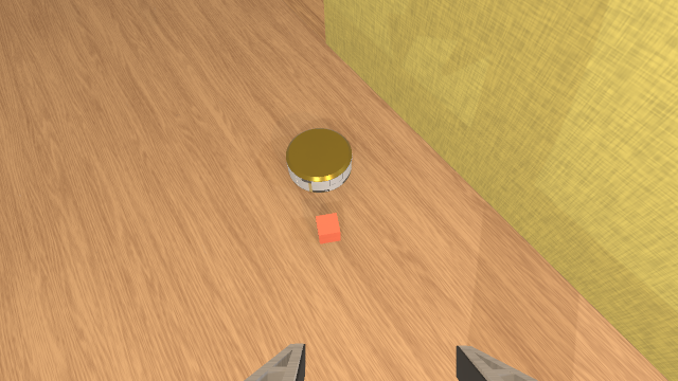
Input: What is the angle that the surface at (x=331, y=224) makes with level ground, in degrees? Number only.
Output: 0
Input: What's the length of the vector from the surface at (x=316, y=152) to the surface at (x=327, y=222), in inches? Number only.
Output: 3.8
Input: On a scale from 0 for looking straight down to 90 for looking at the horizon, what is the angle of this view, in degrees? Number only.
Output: 31
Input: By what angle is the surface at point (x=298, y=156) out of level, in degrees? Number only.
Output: 0
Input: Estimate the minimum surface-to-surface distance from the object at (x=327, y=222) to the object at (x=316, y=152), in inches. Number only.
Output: 1.7
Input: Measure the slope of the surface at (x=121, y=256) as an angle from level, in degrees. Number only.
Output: 0
